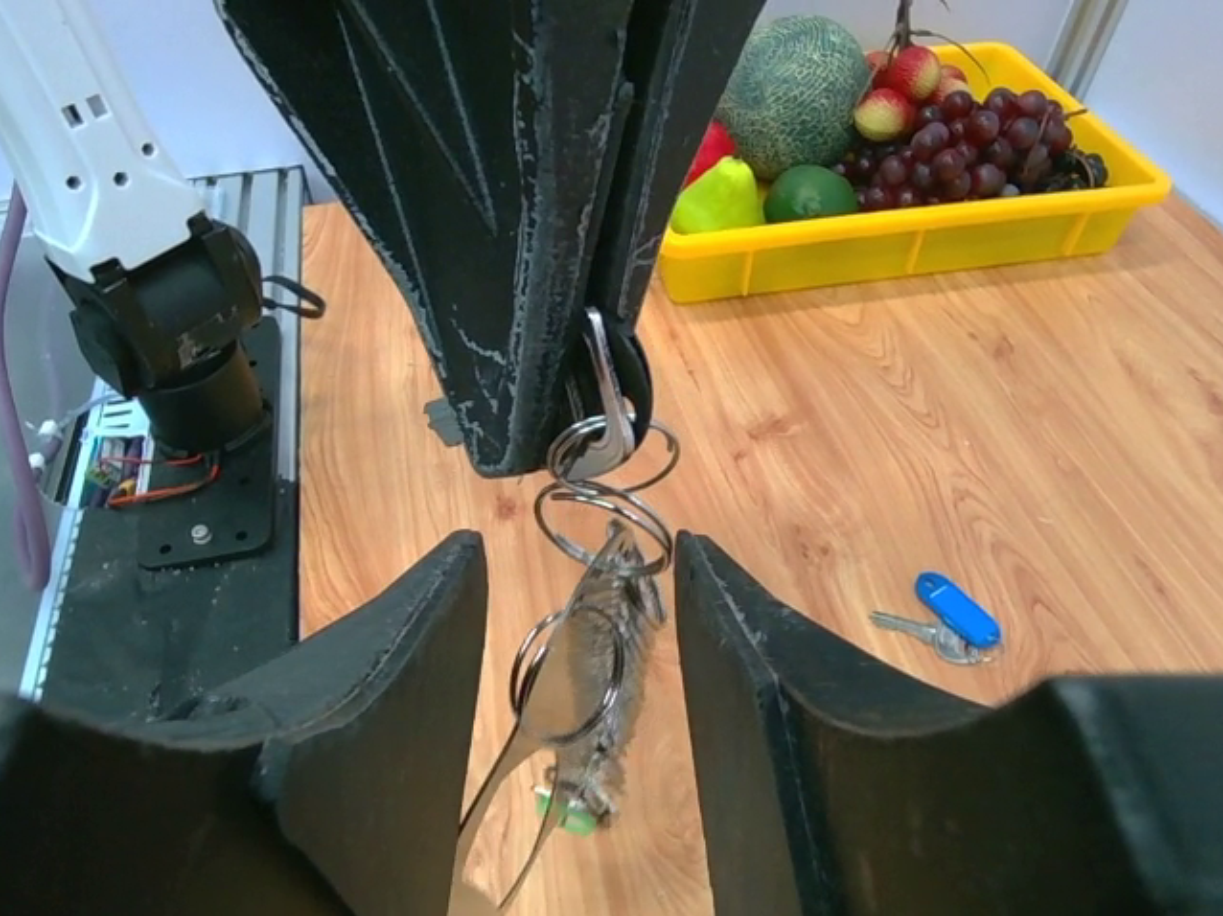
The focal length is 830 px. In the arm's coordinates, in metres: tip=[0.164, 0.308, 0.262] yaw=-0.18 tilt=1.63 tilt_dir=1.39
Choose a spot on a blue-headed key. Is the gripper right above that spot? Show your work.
Blue-headed key: at (965, 618)
Spot straight below the gripper: (555, 554)
Error right in the image ~ 0.196 m
Error up in the image ~ 0.132 m (measured in the arm's xy plane; from this camera angle, the point appears below the landing spot)
Image right, in the arm's axes = (cos(yaw), sin(yaw)) = (cos(-0.18), sin(-0.18)) = (0.984, -0.179)
Image up, in the arm's axes = (-sin(yaw), cos(yaw)) = (0.179, 0.984)
Move = error right * image right + error up * image up = 0.196 * (0.984, -0.179) + 0.132 * (0.179, 0.984) = (0.216, 0.095) m
Target = tip + move = (0.164, 0.308) + (0.216, 0.095) = (0.380, 0.403) m
Length of the move = sqrt(0.216**2 + 0.095**2) = 0.236 m
Lined up (within 0.02 m)? 0.236 >= 0.02, so no
